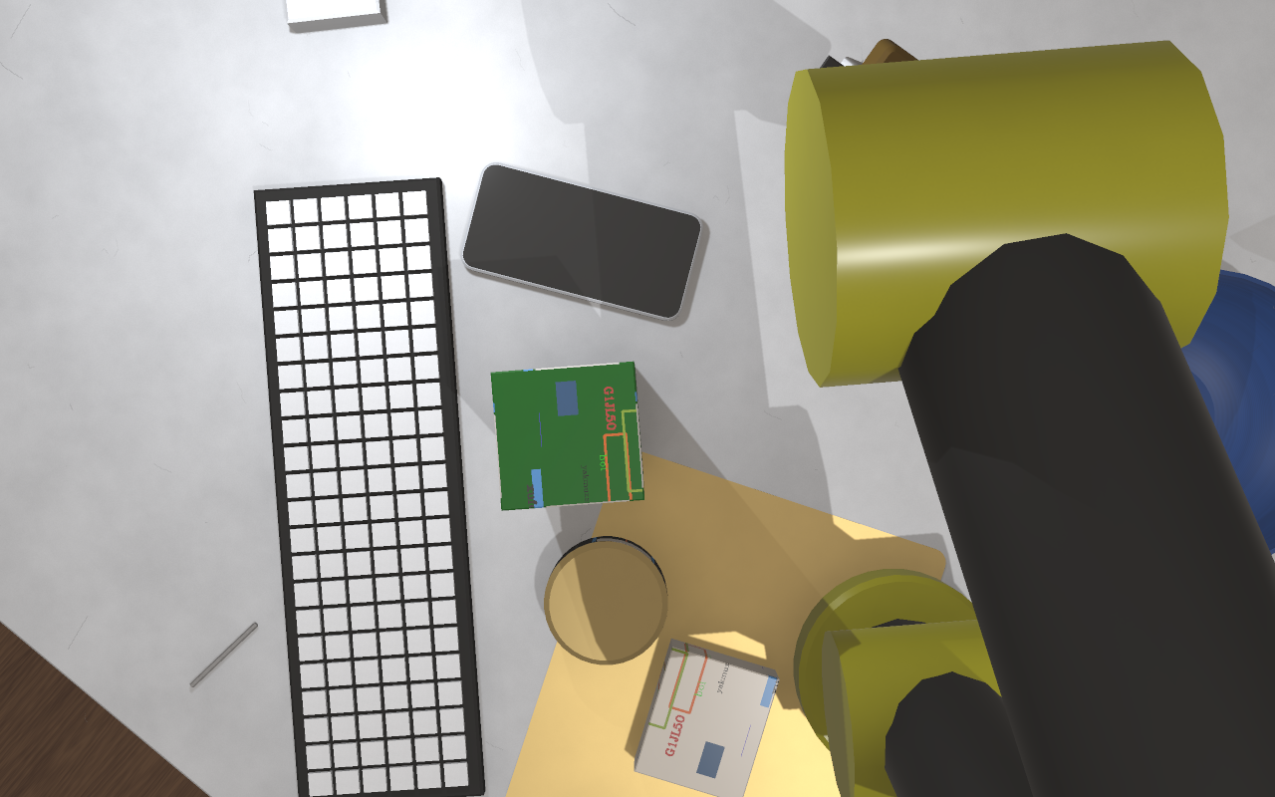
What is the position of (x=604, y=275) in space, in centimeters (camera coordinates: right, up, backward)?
(-2.3, 8.6, -80.4)

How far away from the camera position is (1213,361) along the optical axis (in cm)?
80.6

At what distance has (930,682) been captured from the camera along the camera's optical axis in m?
0.655

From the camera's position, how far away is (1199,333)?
79.9 centimetres

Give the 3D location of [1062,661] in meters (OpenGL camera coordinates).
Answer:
(0.112, -0.069, -0.302)

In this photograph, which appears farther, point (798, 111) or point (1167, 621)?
point (798, 111)

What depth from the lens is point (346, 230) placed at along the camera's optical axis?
2.610ft

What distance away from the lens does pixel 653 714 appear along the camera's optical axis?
78.8cm

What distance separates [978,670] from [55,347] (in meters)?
0.657

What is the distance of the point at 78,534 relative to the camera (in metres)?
0.815

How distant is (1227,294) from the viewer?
2.527 feet

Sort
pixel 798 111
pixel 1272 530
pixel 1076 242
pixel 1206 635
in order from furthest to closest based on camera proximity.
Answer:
pixel 1272 530, pixel 798 111, pixel 1076 242, pixel 1206 635

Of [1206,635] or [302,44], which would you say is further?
[302,44]

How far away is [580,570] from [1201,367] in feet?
1.504

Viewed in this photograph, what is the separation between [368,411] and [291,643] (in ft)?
0.559

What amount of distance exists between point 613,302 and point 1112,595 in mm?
539

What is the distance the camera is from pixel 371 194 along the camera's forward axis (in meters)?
0.795
